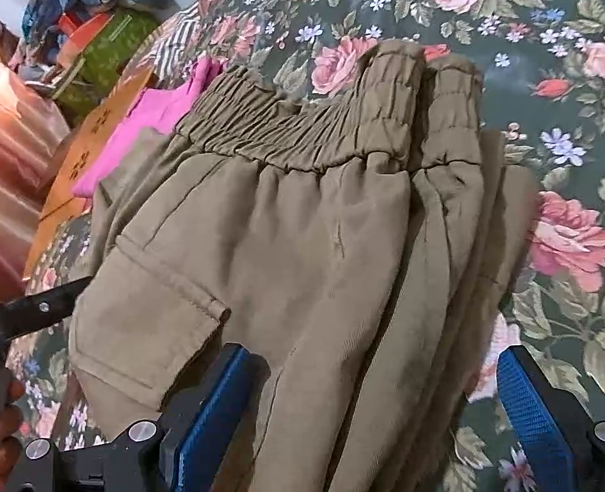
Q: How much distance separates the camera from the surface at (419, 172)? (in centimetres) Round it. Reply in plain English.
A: The surface at (419, 172) sits 14 cm from the camera.
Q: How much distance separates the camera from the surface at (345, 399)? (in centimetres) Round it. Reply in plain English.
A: The surface at (345, 399) sits 10 cm from the camera.
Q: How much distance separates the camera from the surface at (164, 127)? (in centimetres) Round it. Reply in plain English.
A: The surface at (164, 127) sits 42 cm from the camera.
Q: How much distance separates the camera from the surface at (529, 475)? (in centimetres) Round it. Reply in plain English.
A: The surface at (529, 475) sits 9 cm from the camera.
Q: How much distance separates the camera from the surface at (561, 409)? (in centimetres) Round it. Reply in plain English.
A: The surface at (561, 409) sits 7 cm from the camera.
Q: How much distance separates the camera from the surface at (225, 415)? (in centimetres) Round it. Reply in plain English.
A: The surface at (225, 415) sits 9 cm from the camera.
